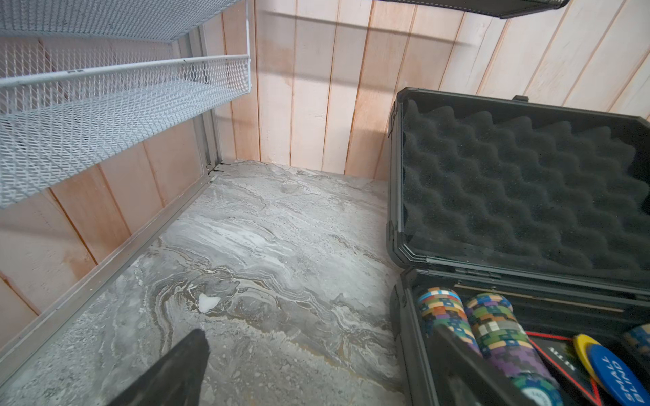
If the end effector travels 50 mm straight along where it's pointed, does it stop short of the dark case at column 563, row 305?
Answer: Yes.
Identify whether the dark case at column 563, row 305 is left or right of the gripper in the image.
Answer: right
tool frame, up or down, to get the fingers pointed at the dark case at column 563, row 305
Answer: Down.
